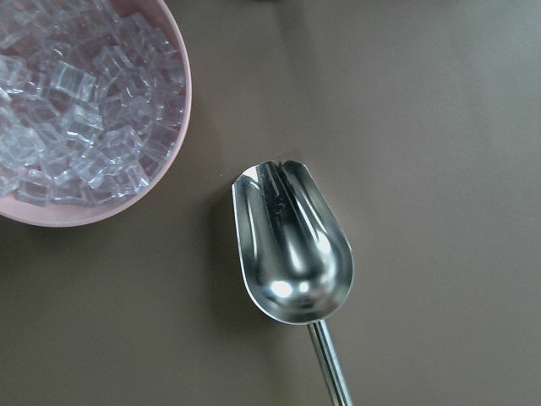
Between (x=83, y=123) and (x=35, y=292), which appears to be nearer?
(x=83, y=123)

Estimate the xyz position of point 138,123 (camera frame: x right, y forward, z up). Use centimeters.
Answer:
(-10.7, 31.5, 6.3)

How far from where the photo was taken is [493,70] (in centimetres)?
37.0

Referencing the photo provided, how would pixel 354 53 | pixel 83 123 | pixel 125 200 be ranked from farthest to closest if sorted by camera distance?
pixel 354 53
pixel 83 123
pixel 125 200

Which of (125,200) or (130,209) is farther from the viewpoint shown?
(130,209)

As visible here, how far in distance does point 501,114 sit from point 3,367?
54.7 cm

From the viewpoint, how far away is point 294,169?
0.361 meters

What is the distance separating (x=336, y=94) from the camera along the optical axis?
1.217 ft

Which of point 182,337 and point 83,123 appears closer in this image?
point 83,123

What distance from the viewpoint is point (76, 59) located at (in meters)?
0.323

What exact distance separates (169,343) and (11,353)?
0.517 feet

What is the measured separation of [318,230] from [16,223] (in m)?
0.291

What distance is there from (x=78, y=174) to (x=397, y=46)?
30.5cm

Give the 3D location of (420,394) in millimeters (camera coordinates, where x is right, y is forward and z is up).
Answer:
(150, 394, -195)

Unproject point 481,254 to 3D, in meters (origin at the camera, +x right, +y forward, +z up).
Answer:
(0.206, 0.383, -0.051)

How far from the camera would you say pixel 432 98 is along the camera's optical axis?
37.2cm

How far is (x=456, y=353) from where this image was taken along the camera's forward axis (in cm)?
39.1

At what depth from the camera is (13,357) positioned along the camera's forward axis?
38.7 centimetres

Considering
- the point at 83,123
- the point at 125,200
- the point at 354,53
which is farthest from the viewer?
the point at 354,53

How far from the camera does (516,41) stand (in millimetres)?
369

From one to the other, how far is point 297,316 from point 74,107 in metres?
0.254

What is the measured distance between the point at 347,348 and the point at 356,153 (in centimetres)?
19.4

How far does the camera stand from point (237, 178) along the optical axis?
0.375 meters
